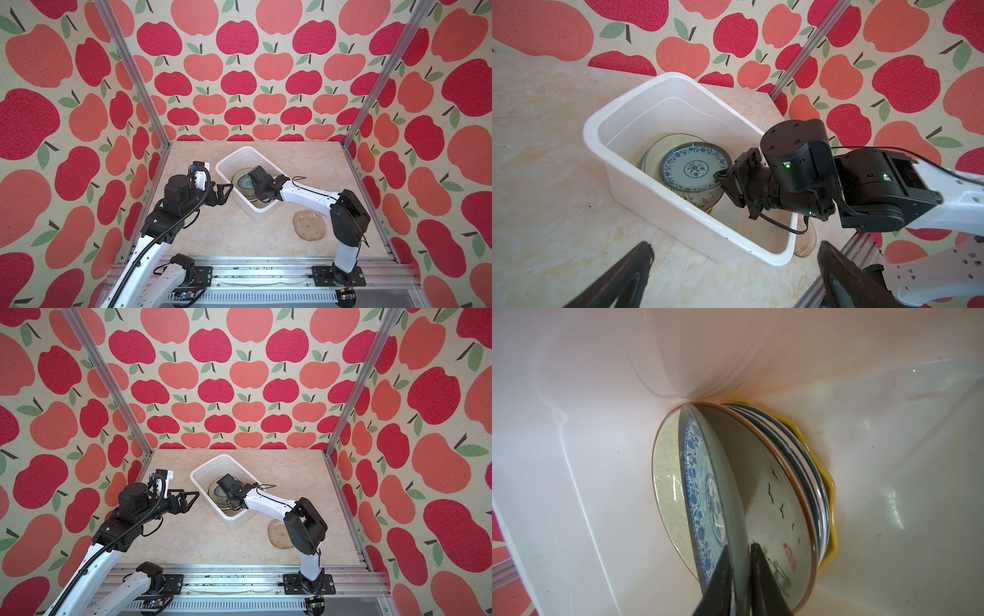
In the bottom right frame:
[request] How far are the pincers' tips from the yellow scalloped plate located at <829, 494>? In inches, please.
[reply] 2.9
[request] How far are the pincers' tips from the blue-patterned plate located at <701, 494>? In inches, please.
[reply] 3.1
